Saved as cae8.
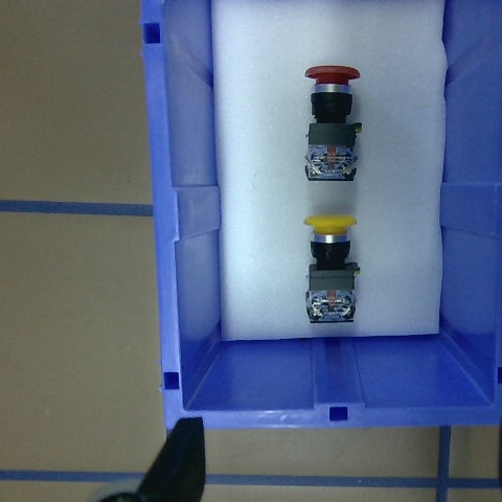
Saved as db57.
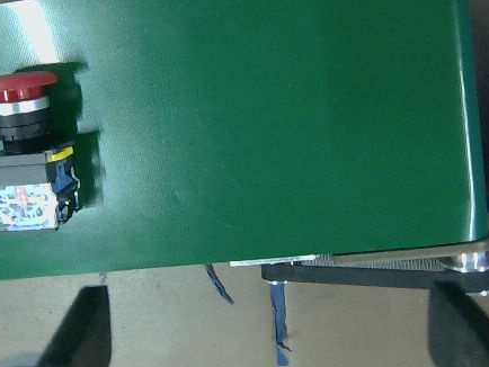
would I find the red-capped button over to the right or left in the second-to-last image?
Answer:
right
